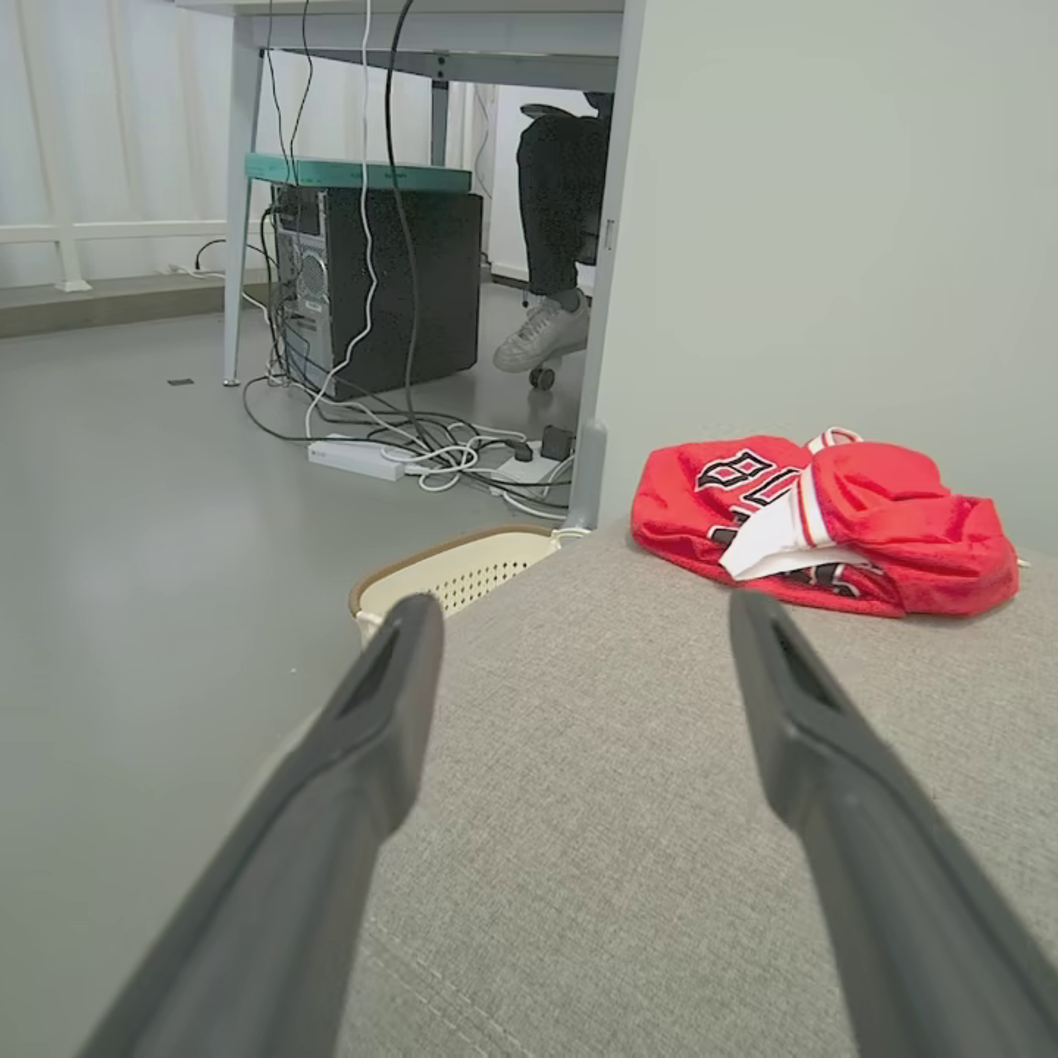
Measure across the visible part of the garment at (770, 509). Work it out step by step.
Real span ≈ 21.8 cm
Opposite edges: (638, 490), (1011, 545)
Span in the image = √((1011 - 638)² + (545 - 490)²) = 377 px
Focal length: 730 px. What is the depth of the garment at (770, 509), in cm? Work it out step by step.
Distance = focal length × real span / span in the image = 730 × 21.8 / 377 = 42.2 cm
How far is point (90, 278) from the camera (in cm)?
199.6
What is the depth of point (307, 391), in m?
1.713
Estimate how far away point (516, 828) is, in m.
0.266
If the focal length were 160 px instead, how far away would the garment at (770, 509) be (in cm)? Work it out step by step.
Distance = focal length × real span / span in the image = 160 × 21.8 / 377 = 9.3 cm
